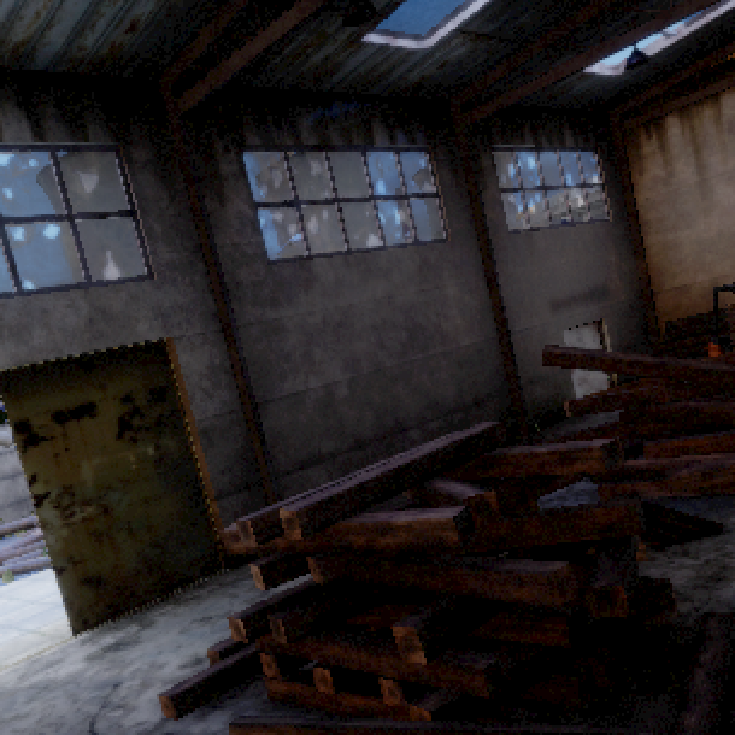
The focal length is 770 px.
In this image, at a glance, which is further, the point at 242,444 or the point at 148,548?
the point at 242,444

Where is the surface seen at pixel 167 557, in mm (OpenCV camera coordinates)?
(-3167, 3003, 11505)

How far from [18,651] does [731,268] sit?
830 inches

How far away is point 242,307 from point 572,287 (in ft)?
37.4

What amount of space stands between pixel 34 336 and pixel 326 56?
24.2 ft

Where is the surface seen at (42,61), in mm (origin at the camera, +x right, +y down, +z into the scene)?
(-4632, -4222, 11080)

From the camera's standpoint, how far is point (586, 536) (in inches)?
252

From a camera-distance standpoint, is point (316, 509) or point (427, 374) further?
point (427, 374)

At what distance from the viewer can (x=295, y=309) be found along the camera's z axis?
14199 millimetres

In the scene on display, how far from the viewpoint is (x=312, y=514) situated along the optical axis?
5.95 metres

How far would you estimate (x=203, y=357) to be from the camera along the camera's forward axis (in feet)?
40.9

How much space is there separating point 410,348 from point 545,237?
6.57 meters

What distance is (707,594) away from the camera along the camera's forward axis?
7.27 meters

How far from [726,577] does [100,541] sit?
26.1 feet

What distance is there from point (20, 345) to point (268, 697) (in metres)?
6.19

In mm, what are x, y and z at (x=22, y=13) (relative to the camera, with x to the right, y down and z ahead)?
(-4382, -4370, 9956)

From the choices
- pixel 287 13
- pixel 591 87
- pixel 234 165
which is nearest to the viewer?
pixel 287 13

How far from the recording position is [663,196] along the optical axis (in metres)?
24.4

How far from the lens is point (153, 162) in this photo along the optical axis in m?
12.5

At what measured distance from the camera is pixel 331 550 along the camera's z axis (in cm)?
628

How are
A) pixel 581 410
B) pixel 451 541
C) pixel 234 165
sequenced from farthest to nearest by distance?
pixel 234 165 > pixel 581 410 > pixel 451 541

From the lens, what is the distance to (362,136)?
16.4 metres

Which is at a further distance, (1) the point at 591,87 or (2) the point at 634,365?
(1) the point at 591,87
